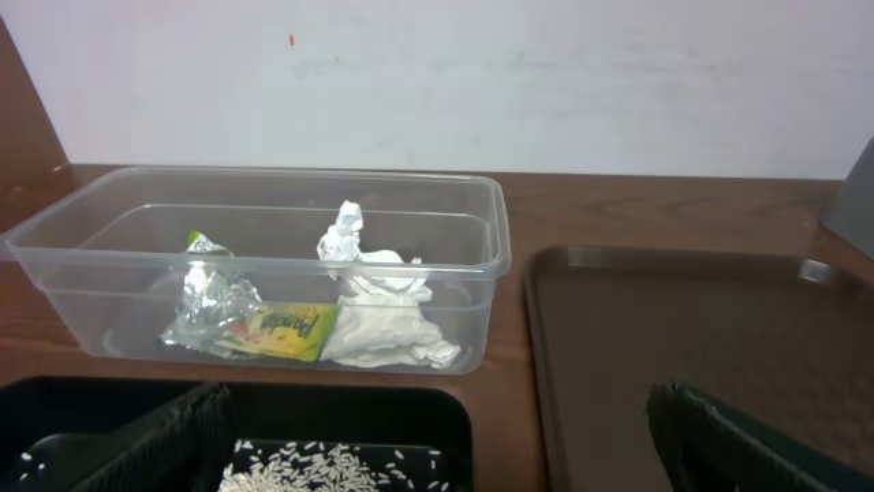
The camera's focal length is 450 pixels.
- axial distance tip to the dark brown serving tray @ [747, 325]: 0.219 metres
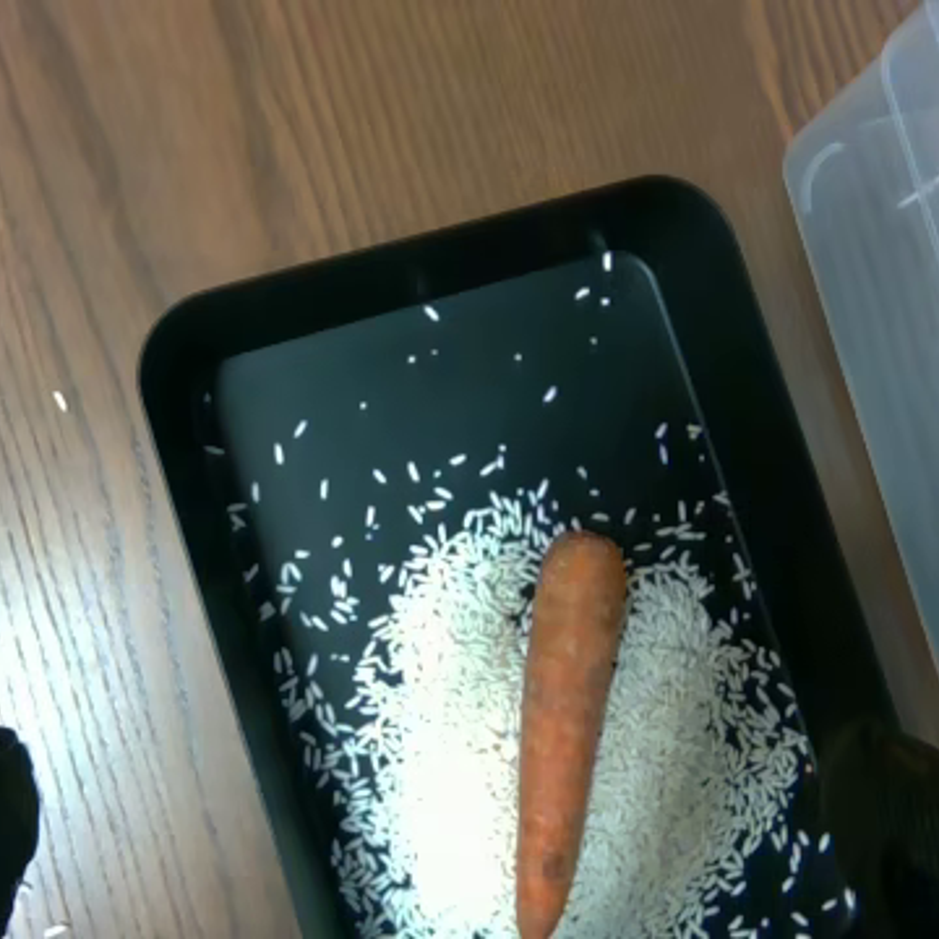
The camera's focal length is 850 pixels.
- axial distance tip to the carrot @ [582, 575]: 0.148 metres
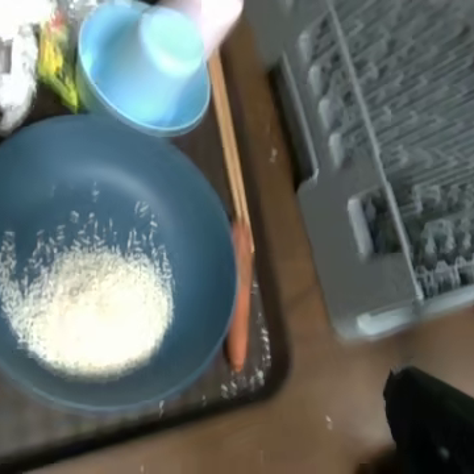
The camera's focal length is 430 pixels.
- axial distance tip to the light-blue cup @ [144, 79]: 0.268 metres
